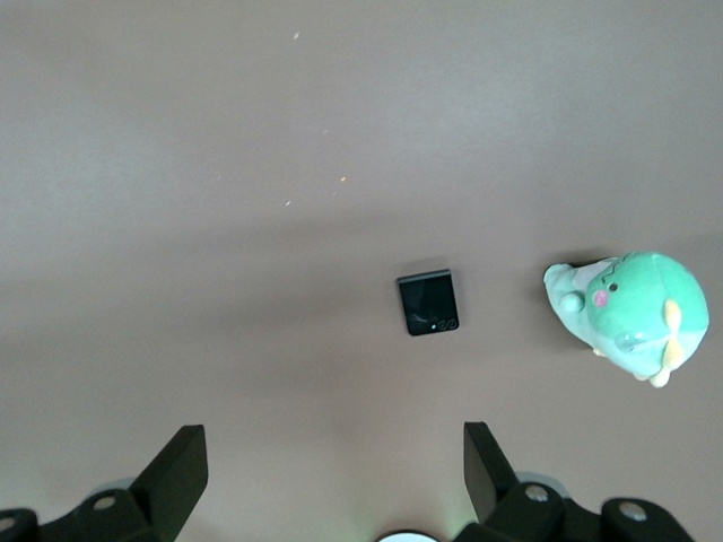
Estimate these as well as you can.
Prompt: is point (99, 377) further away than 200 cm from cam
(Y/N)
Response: N

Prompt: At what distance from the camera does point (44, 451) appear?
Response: Maybe 72.5 cm.

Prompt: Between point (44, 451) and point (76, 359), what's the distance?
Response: roughly 19.2 cm

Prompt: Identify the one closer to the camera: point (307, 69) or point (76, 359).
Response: It's point (307, 69).

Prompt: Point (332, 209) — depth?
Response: The camera is 58.1 cm from point (332, 209).

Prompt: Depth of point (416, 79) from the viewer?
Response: 53.2 cm.

